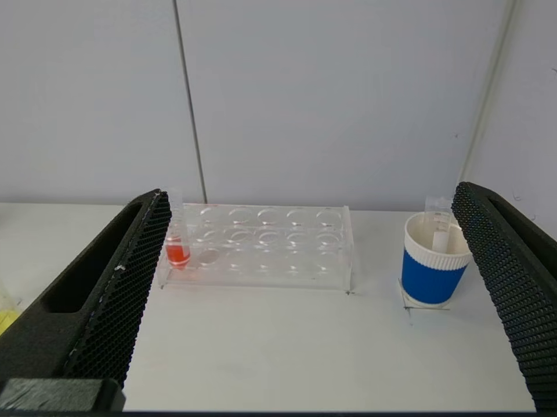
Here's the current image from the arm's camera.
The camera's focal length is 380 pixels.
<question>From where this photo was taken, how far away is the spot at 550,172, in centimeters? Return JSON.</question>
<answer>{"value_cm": 38.4}</answer>
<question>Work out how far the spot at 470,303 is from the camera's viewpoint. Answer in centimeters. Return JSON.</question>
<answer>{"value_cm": 43.7}</answer>
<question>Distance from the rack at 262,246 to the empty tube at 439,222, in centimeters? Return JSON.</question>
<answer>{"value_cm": 22.8}</answer>
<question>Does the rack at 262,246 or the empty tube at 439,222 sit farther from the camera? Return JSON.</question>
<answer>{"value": "rack"}</answer>
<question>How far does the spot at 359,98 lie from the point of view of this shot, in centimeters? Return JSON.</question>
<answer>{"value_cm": 51.6}</answer>
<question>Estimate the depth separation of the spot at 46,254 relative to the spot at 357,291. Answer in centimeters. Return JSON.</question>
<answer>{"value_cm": 6.9}</answer>
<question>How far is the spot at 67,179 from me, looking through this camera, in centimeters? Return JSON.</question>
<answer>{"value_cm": 62.0}</answer>
